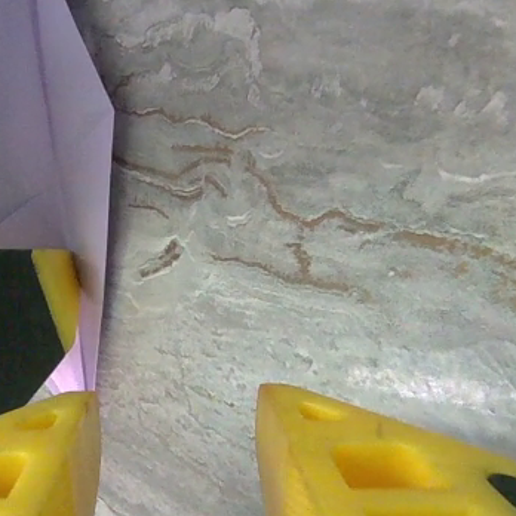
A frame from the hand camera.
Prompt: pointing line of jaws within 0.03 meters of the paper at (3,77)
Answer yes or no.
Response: No

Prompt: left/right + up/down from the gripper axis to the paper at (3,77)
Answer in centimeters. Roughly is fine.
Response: It's 6 centimeters left and 2 centimeters up.

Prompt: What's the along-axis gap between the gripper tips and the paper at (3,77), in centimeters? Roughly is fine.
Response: Looks like 13 centimeters.

